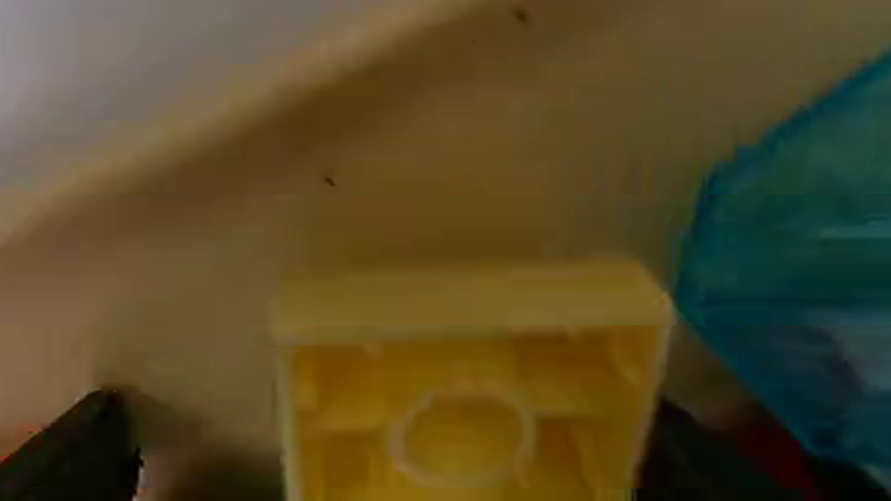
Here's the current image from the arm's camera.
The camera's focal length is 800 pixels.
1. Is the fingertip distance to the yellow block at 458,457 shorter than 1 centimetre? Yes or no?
no
